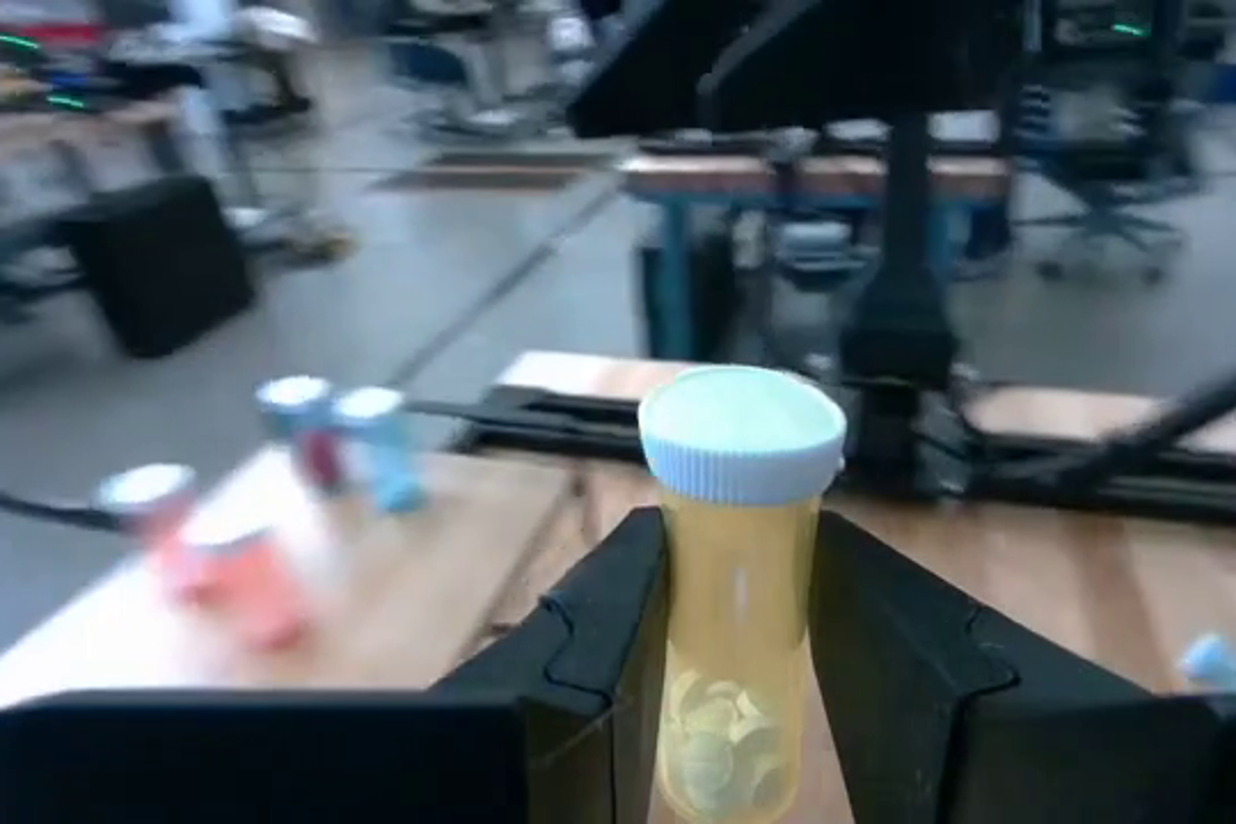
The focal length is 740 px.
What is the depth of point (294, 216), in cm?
407.4
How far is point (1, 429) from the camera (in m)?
2.440
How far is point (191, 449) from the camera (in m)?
2.291
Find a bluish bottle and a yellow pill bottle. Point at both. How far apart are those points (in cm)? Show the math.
Bluish bottle: at (367, 408), depth ≈ 35.4 cm
Yellow pill bottle: at (745, 426), depth ≈ 8.7 cm
Difference in the image plane ≈ 15.7 cm
Depth difference = 35.4 − 8.7 = 26.7 cm
Straight-line distance = √(difference in the image plane² + depth difference²) = √(15.7² + 26.7²) = 31.0 cm
